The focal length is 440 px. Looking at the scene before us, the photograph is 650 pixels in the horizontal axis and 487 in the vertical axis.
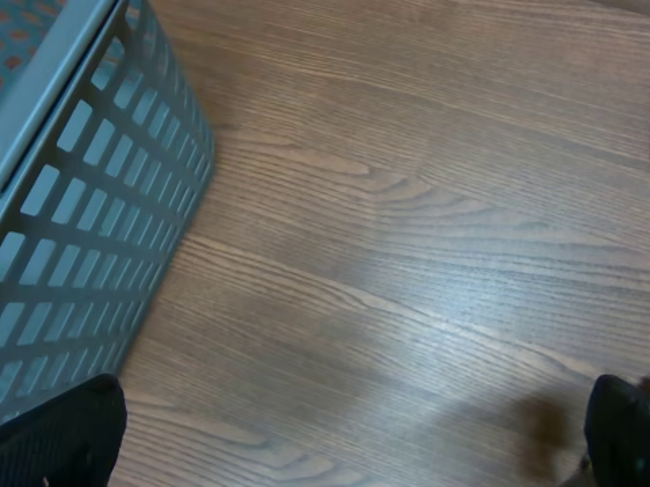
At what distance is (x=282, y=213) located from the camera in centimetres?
45.4

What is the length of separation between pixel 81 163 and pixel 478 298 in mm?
347

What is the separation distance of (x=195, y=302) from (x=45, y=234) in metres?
0.22

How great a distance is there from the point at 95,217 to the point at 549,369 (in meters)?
0.40

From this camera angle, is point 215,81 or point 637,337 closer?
point 637,337

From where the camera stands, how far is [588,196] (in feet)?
1.40

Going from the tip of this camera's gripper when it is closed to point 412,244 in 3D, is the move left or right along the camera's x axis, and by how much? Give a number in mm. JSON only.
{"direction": "right", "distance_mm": 84}

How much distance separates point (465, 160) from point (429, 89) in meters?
0.09

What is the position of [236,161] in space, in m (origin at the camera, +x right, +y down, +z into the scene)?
(-0.092, -0.086, 0.468)

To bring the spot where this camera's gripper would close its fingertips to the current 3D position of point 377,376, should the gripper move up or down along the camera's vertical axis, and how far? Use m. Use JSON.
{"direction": "down", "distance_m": 0.094}

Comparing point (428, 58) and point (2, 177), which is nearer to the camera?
point (2, 177)

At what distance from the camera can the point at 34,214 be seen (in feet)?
0.74

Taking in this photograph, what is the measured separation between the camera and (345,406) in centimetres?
41.7

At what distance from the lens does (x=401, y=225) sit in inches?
17.34

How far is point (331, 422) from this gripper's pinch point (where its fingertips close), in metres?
0.35

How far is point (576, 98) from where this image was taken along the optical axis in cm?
44.6

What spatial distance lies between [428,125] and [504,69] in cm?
10.3

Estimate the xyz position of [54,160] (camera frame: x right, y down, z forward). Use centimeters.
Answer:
(-13.3, -4.1, 22.2)

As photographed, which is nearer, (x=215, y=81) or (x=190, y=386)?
(x=190, y=386)

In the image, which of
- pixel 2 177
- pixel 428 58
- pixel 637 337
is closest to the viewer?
pixel 2 177

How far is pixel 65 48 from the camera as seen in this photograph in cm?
18.8

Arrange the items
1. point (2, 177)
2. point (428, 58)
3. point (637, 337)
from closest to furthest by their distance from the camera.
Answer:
point (2, 177) → point (637, 337) → point (428, 58)

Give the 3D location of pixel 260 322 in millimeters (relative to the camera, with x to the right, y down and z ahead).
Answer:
(-63, 78, 437)

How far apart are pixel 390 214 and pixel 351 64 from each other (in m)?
0.17

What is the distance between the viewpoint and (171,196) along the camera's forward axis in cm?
36.4

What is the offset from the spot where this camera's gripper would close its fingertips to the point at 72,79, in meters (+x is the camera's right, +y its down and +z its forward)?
(-0.116, -0.107, 0.105)

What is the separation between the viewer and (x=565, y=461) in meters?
0.39
